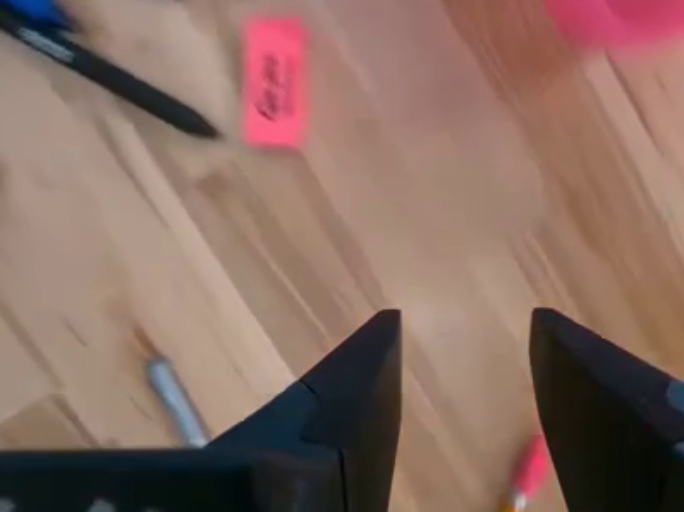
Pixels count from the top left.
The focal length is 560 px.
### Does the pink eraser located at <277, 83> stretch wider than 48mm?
no

